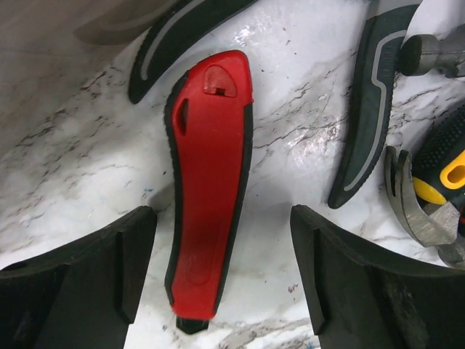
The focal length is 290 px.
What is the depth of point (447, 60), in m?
0.12
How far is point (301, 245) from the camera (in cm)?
13.2
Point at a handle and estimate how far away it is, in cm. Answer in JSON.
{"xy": [208, 105], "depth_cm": 12.2}
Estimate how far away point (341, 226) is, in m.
0.16
